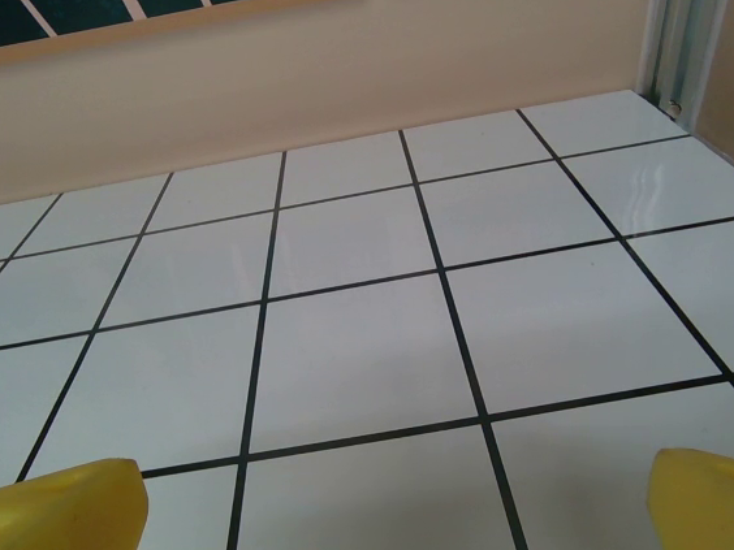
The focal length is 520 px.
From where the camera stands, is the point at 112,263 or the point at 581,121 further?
the point at 581,121

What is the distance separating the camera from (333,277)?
29.6 centimetres

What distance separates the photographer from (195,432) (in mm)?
225

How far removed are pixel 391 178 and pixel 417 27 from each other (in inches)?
5.91

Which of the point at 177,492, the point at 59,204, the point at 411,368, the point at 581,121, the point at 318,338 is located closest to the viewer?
the point at 177,492

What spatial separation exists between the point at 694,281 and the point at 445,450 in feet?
0.50

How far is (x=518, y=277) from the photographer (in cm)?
26.9

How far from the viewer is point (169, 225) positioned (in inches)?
14.78

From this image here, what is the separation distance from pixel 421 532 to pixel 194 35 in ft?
1.35

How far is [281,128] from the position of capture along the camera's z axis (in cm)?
47.5

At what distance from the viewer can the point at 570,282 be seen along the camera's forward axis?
0.847ft

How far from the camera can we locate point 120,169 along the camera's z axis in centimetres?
48.6

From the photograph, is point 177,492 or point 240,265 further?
point 240,265

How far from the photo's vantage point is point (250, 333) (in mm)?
270

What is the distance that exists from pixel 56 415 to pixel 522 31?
0.44m

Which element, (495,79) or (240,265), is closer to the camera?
(240,265)

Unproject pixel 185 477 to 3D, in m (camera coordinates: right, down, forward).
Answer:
(-0.074, 0.083, 0.208)

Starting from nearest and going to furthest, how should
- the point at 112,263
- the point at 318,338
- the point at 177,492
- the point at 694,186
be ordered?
1. the point at 177,492
2. the point at 318,338
3. the point at 694,186
4. the point at 112,263

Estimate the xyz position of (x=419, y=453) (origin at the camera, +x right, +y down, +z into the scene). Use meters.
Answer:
(0.021, 0.070, 0.198)

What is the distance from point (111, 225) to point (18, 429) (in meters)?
0.19

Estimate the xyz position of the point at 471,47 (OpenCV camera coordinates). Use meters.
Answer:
(0.090, -0.195, 0.444)

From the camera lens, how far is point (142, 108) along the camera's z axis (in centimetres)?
45.8

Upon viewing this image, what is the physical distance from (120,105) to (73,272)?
0.597ft
